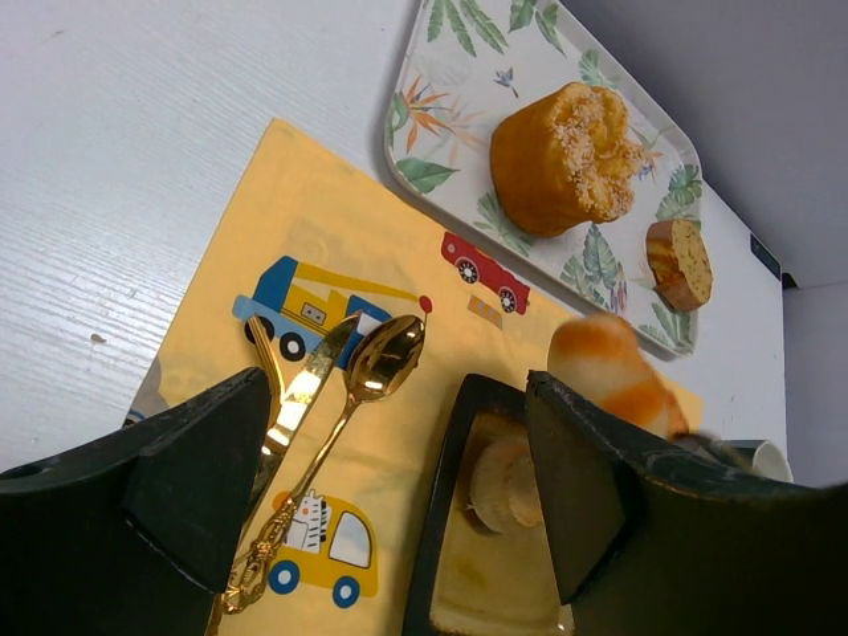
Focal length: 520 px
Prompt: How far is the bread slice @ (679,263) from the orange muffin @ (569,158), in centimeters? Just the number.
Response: 26.0

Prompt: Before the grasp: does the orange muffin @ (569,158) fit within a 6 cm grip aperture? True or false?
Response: false

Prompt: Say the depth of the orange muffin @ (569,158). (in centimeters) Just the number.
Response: 39.2

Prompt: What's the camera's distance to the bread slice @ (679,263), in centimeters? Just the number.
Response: 57.3

